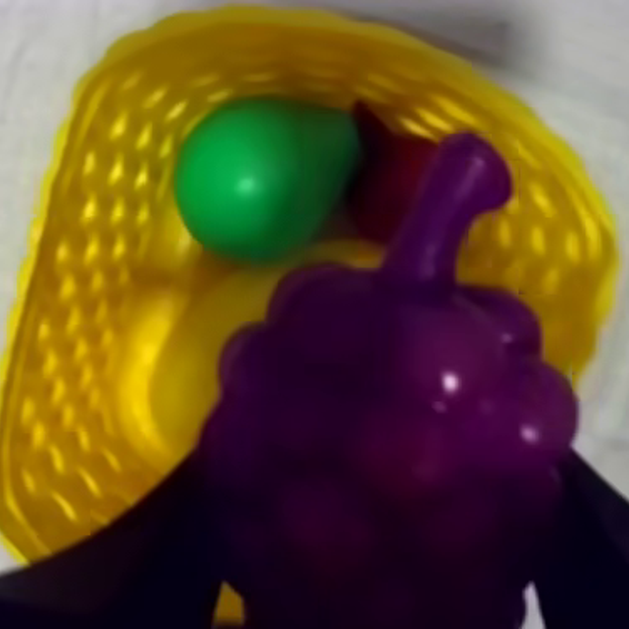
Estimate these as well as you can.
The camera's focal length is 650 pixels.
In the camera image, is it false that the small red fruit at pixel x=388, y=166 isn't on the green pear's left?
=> no
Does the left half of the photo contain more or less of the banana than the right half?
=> more
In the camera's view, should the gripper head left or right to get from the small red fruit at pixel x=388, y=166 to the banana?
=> left
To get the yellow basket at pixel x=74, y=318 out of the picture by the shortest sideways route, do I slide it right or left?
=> left
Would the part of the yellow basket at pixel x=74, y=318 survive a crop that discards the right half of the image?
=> yes
